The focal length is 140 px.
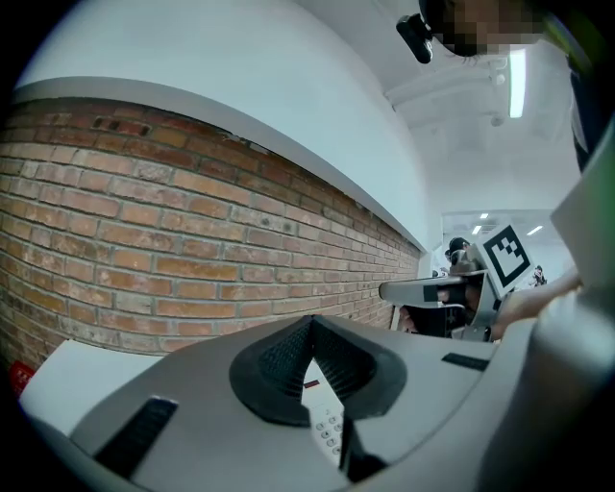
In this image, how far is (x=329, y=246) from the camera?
2.140 ft

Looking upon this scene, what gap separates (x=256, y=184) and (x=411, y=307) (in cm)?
49.6

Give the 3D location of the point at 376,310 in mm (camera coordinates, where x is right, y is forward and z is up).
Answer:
(520, 1010, -512)

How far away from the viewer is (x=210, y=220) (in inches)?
13.97

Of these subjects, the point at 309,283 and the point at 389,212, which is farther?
the point at 389,212

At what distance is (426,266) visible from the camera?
6.528 feet

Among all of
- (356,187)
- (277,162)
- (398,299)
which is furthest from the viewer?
(356,187)

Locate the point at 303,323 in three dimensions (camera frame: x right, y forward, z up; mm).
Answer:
(-4, 96, -56)

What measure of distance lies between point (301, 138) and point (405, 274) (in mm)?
1759

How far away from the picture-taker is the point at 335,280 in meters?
0.688

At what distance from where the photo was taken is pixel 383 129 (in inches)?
31.49

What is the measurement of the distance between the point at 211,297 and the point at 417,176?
7.166ft

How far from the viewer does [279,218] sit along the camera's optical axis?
49.2cm

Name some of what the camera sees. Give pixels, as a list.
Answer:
- keypad (327,425)

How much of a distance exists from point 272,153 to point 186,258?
0.435 metres

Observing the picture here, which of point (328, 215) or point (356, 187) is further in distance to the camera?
point (328, 215)

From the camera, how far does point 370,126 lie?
66.2cm

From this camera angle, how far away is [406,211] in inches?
40.53
